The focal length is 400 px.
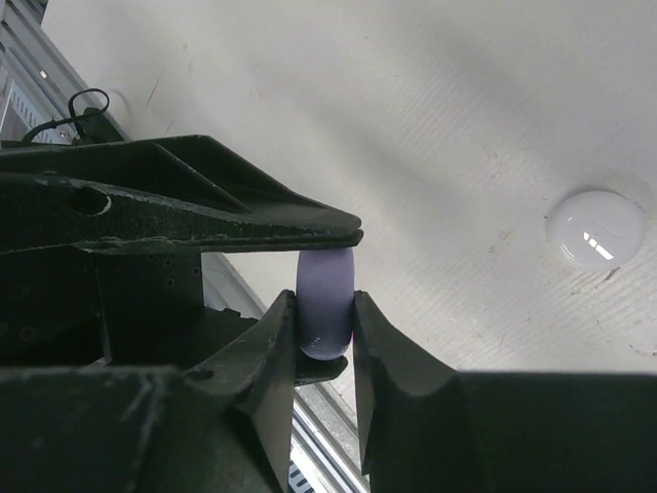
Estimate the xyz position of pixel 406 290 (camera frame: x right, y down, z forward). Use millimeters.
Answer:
(60, 32, 317)

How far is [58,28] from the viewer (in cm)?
46.9

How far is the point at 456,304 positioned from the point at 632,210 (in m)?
0.125

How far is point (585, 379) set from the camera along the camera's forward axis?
1.33 inches

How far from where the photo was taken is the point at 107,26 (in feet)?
1.408

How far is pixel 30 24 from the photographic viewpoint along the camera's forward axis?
49.5 centimetres

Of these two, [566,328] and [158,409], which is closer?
[158,409]

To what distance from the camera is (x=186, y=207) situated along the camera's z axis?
118 millimetres

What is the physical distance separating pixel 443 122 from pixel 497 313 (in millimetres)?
142

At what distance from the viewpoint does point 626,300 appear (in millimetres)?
249

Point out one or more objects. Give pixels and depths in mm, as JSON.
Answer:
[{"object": "table", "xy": [411, 123], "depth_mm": 294}]

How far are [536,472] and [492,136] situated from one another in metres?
0.275

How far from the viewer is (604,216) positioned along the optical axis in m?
0.240

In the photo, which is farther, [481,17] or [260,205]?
[481,17]

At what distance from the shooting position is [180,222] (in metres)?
0.117

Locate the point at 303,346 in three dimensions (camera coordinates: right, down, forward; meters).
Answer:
(-0.009, 0.034, 0.138)

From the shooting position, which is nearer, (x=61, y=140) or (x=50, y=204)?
(x=50, y=204)

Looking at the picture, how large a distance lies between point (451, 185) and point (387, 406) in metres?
0.246
